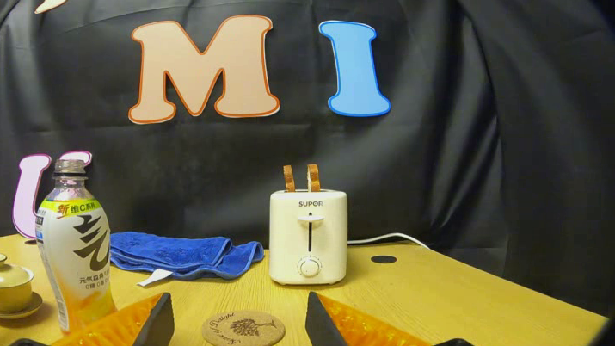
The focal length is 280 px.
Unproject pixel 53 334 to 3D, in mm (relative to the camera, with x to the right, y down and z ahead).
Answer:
(-262, 209, 154)

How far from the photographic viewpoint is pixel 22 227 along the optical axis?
49.2cm

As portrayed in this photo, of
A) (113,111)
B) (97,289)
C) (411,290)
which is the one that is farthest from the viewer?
(113,111)

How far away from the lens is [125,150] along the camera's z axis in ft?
2.002

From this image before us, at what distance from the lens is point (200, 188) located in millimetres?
655

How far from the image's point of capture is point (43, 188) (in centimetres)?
55.5

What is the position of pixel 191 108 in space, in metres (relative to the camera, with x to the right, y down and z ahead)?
(-0.285, -0.187, 0.633)

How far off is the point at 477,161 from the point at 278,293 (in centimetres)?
63.6

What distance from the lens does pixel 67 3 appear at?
20.93 inches

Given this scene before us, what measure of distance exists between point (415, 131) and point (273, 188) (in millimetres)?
408

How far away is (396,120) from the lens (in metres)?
0.689

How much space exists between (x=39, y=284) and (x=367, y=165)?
0.759 metres

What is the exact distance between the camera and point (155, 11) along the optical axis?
0.595 meters

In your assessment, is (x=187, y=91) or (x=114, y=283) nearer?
(x=114, y=283)

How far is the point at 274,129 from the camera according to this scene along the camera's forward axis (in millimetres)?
671

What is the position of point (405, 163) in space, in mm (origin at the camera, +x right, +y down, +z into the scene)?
(257, -29, 690)

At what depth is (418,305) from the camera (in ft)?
1.102

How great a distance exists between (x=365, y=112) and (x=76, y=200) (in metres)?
0.655

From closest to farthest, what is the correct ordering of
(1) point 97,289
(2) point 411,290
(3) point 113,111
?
1. (1) point 97,289
2. (2) point 411,290
3. (3) point 113,111

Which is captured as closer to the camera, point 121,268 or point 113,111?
point 121,268

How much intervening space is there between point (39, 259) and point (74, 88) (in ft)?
1.876

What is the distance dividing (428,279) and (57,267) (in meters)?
0.530
